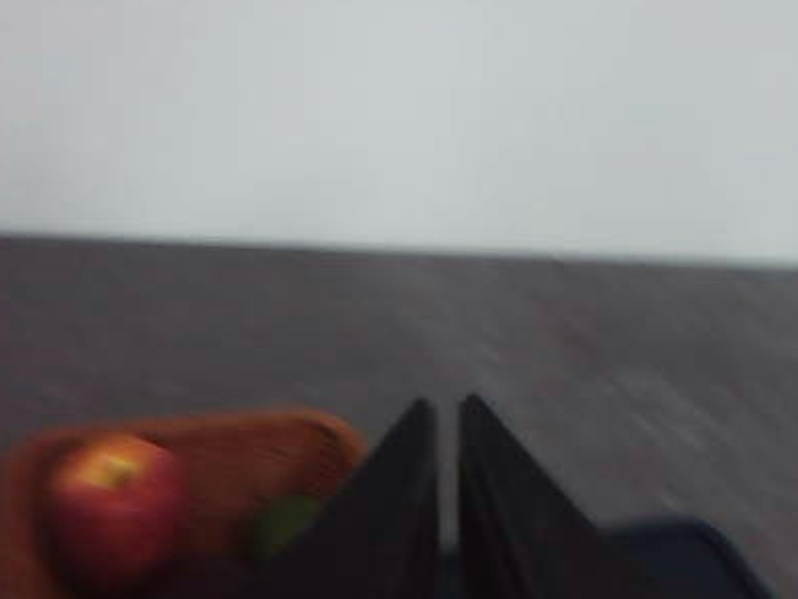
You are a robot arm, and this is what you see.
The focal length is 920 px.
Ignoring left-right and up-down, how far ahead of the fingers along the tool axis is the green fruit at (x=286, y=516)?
0.295 m
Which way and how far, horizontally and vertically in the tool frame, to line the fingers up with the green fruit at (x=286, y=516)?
0.087 m left and 0.255 m down
